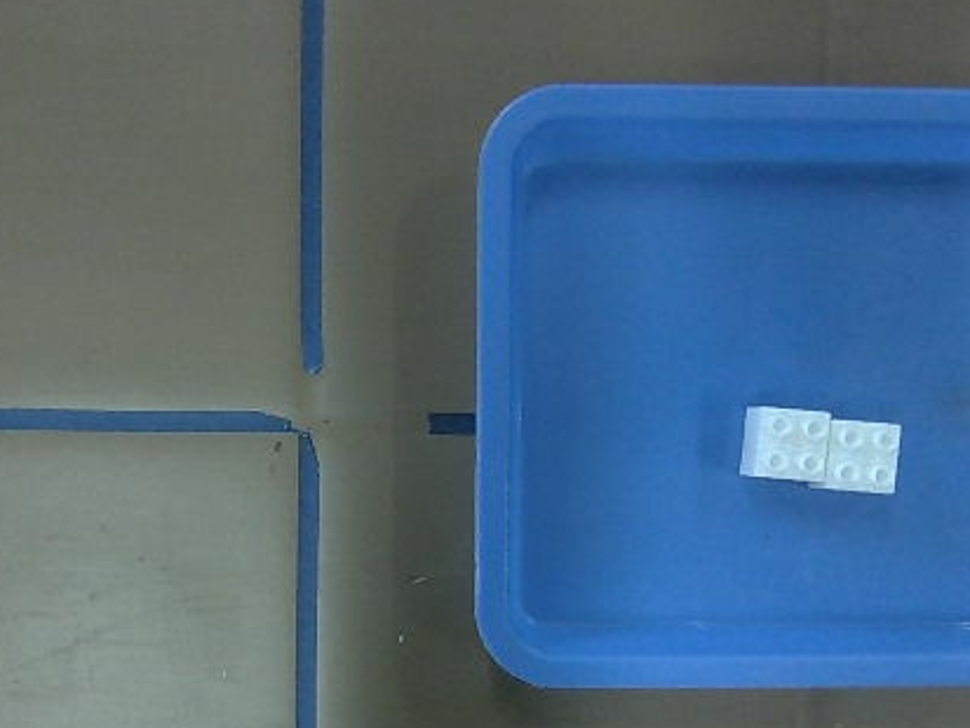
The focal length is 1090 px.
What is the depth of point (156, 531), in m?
0.51
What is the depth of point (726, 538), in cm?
51.8
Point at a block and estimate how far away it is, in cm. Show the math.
Location: (785, 445)
Endpoints: (745, 440), (827, 448)
Size in pixels = sqrt((827 - 745)^2 + (448 - 440)^2) = 82 px
Physical size: about 3.7 cm
Depth = focal length * physical size / size in pixels = 1090 * 3.7 / 82 = 49.2 cm
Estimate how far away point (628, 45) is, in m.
0.50
